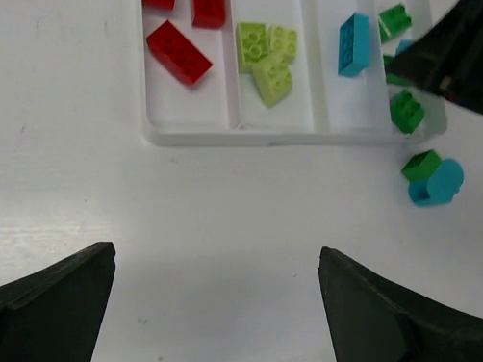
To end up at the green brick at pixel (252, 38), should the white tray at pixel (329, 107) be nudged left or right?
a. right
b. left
b
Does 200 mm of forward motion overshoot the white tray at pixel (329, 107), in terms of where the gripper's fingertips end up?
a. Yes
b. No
b
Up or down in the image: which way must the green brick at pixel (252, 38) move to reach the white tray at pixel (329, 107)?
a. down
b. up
a
